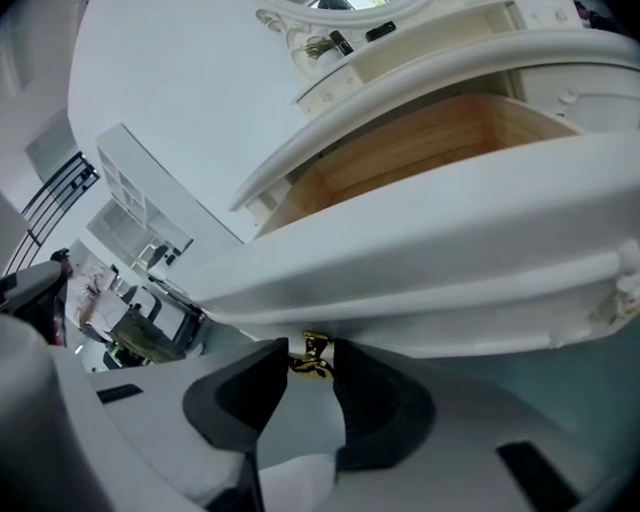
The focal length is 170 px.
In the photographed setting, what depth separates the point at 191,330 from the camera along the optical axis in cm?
178.7

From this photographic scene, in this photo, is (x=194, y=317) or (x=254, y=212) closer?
(x=254, y=212)

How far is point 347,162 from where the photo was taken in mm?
263

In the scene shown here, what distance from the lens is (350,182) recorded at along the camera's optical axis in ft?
0.957

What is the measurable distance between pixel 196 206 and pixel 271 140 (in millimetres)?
894

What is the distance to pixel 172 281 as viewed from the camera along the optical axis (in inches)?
36.48

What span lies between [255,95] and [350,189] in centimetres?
57.0

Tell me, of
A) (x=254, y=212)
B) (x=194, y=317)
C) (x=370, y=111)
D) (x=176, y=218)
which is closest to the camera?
(x=370, y=111)

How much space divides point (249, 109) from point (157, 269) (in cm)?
217.2

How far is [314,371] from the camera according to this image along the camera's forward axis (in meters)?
0.099

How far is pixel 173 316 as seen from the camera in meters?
1.739

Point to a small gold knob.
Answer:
(314, 357)

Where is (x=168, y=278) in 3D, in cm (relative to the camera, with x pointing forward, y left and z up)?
(91.3, 100.2, -15.9)

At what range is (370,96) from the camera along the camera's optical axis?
121mm

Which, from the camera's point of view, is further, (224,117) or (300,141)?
(224,117)

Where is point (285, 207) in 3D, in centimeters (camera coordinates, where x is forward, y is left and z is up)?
(25.8, 5.3, 7.5)

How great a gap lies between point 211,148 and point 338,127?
895 mm

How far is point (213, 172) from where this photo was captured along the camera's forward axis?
83.0 cm
